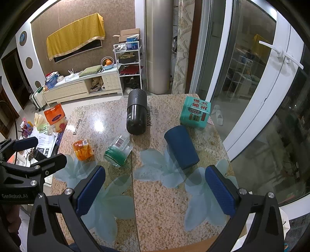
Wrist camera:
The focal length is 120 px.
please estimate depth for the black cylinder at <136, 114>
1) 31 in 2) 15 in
2
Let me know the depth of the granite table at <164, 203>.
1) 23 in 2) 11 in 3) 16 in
2
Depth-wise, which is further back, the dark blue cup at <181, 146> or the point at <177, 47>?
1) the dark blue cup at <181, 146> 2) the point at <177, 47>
2
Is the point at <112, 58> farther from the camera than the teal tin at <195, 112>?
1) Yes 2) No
1
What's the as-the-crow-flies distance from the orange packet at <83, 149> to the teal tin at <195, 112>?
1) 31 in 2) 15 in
2
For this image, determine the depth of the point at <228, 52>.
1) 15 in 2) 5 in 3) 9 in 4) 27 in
4
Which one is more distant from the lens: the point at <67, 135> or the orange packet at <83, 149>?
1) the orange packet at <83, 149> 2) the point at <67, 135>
2
